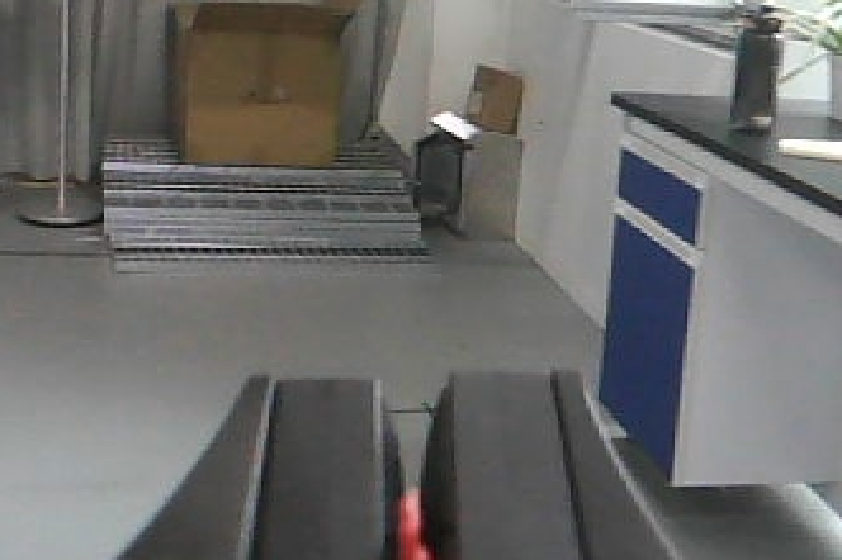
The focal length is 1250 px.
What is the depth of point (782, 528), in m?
2.303
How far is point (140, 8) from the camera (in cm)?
435.5
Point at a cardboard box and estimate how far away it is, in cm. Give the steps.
Pixel: (257, 69)
Opposite edges: (271, 3), (271, 163)
Apparent size = 163 - 3 = 160 px
Physical size ~ 51.0 cm
Distance = focal length * physical size / apparent size = 1250 * 51.0 / 160 = 398.4 cm
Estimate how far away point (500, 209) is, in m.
4.143
